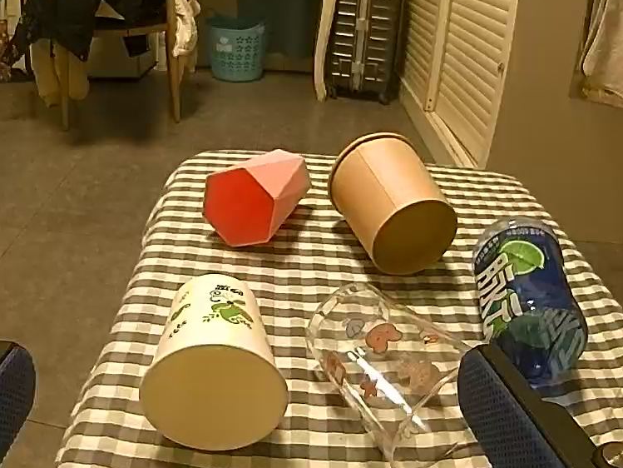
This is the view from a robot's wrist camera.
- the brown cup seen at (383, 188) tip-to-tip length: 12 centimetres
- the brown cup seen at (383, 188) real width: 7 centimetres
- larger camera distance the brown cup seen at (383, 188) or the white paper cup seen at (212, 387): The brown cup
